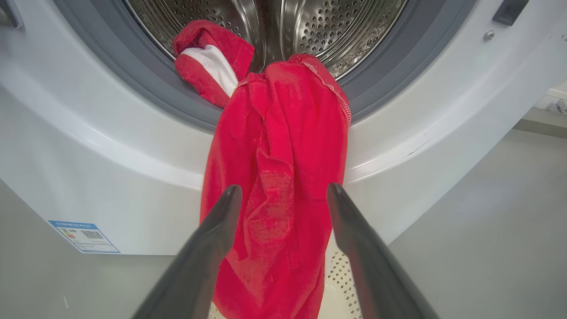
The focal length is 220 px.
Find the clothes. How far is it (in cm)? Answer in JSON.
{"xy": [274, 177], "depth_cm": 18.3}
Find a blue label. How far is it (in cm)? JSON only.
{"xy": [84, 237], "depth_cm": 33.6}
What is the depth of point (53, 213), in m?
0.283
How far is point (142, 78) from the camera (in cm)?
18.7
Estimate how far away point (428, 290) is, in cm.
44.9
